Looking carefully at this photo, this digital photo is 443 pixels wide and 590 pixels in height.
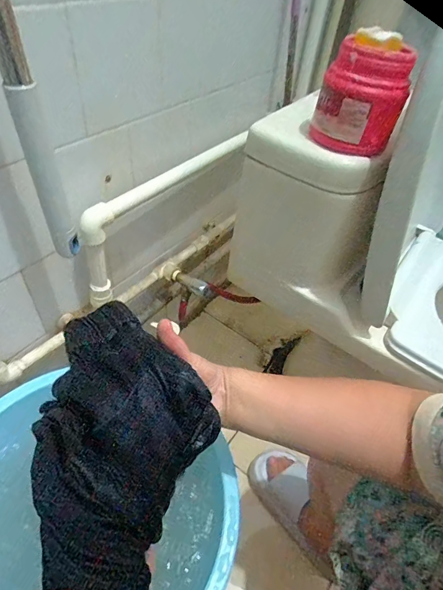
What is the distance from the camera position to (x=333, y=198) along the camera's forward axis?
48.8 cm

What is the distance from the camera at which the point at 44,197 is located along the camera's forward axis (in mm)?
431

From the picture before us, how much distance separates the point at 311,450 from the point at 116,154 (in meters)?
0.48

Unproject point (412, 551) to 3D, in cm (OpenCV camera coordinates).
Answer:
(18.7, 25.1, 36.0)

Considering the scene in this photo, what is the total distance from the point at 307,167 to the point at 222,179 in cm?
31.7

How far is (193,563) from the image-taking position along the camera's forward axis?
0.43 m

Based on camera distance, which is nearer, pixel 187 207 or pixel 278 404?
pixel 278 404

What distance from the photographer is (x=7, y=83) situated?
1.127ft

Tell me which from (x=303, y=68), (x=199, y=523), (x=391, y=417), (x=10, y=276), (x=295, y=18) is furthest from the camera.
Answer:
(x=303, y=68)

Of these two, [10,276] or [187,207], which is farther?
[187,207]

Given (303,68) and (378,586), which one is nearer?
(378,586)

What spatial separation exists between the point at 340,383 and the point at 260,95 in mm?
678

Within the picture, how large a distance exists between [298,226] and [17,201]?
0.39 metres

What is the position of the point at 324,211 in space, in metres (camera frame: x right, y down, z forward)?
(0.144, -0.118, 0.518)

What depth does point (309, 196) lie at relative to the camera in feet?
1.66

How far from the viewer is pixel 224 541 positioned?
0.42 meters

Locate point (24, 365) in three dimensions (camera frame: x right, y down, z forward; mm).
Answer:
(-311, 111, 585)

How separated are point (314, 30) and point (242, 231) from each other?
0.49 meters

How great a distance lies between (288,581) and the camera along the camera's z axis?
0.69m

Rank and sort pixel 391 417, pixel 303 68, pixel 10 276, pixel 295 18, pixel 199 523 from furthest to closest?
pixel 303 68, pixel 295 18, pixel 10 276, pixel 199 523, pixel 391 417

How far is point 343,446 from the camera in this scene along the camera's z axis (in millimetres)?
355

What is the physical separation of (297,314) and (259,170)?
24.7cm

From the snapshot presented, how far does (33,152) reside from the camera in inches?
15.60
